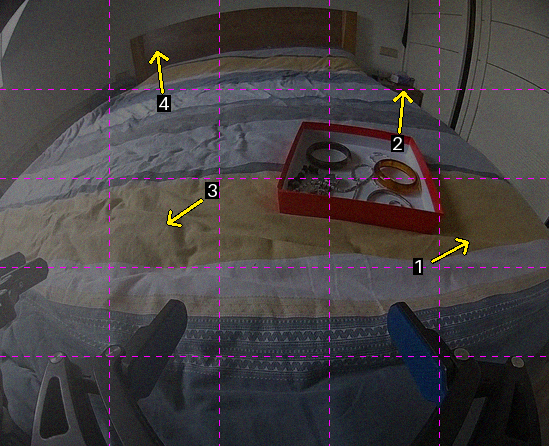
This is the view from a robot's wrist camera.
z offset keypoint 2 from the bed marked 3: 1.125 m
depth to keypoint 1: 0.224 m
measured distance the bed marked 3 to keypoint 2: 1.869 m
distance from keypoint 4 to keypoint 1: 2.246 m
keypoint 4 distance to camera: 1.399 m
